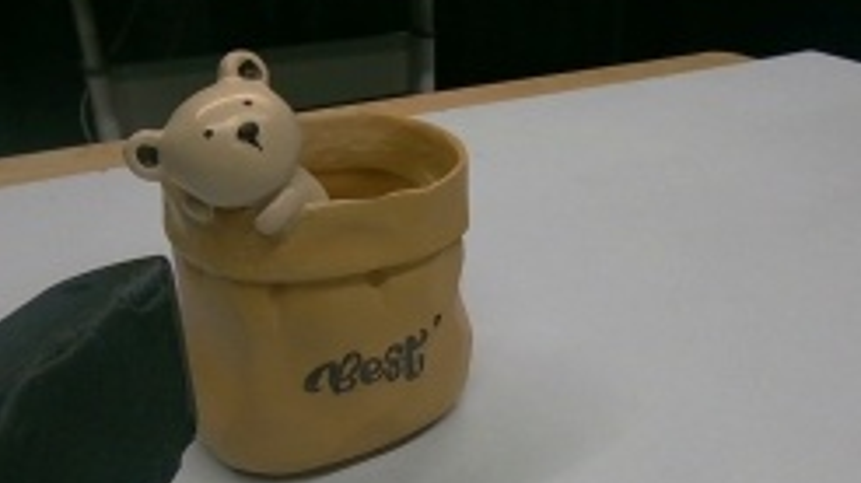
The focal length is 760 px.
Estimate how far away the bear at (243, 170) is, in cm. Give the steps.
Actual span ≈ 3.1 cm
Opposite edges: (184, 101), (286, 221)
Apparent span = sqrt((286 - 184)^2 + (221 - 101)^2) = 157 px
Depth = focal length * actual span / apparent span = 760 * 3.1 / 157 = 15.0 cm
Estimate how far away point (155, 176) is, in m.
0.155
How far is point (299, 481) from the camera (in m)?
0.206
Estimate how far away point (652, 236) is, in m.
0.347
